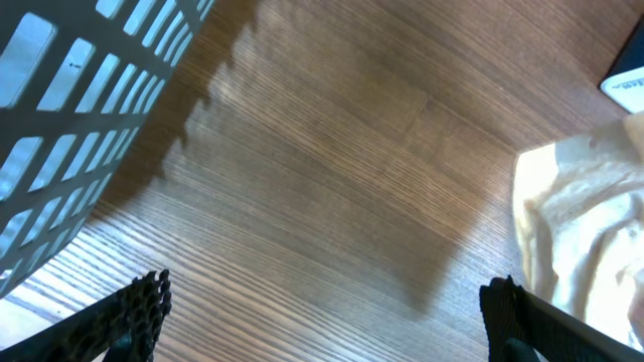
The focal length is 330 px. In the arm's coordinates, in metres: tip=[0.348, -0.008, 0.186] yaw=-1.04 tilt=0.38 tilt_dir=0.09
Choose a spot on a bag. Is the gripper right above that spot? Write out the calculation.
Bag: at (583, 226)
Going straight down, the gripper lands at: (284, 193)
Error right in the image ~ 0.314 m
Error up in the image ~ -0.042 m
Image right, in the arm's axes = (cos(yaw), sin(yaw)) = (cos(-1.04), sin(-1.04)) = (0.506, -0.862)
Image up, in the arm's axes = (-sin(yaw), cos(yaw)) = (0.862, 0.506)
Move = error right * image right + error up * image up = 0.314 * (0.506, -0.862) + (-0.042) * (0.862, 0.506) = (0.123, -0.292) m
Goal = tip + move = (0.348, -0.008) + (0.123, -0.292) = (0.471, -0.300) m
Distance to move = sqrt(0.123**2 + (-0.292)**2) = 0.317 m
Lined up (within 0.02 m)? 0.317 >= 0.02, so no
